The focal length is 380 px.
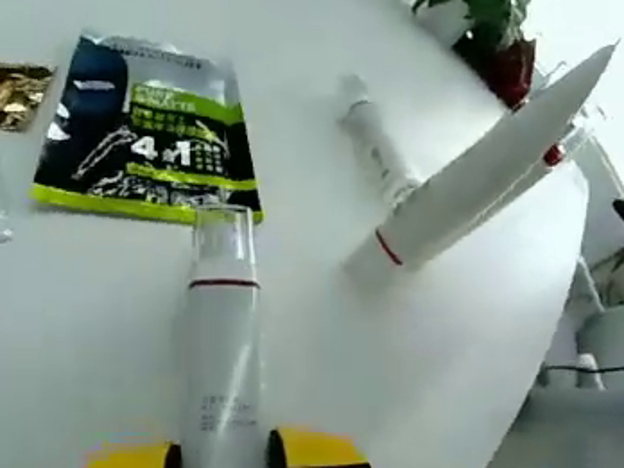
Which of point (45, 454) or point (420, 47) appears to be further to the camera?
point (420, 47)

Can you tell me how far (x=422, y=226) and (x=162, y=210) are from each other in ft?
0.418

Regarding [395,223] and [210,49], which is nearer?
[395,223]

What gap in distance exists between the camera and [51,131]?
0.521 ft

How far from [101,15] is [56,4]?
45mm

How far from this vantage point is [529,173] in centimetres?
18.5

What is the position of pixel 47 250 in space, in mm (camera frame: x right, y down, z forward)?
(-112, 6, 134)

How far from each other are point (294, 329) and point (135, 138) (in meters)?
0.132

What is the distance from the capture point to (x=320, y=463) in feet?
0.260

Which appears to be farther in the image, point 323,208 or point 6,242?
point 323,208

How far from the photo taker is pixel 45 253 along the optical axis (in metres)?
0.132

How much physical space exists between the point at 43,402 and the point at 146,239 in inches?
3.44

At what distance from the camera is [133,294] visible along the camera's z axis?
5.79 inches

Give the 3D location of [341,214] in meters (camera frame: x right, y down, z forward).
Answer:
(0.019, -0.013, 0.246)

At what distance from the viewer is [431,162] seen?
0.370 metres

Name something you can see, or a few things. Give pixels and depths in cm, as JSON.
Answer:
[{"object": "slim white tube", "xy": [375, 158], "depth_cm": 28.6}, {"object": "white bottle", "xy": [221, 368], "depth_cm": 11.1}, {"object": "green-and-black sachet", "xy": [147, 131], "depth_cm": 19.4}, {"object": "tall white tube", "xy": [492, 167], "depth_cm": 14.8}]

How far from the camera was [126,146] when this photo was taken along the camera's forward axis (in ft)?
0.595

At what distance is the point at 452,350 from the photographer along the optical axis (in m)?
0.245
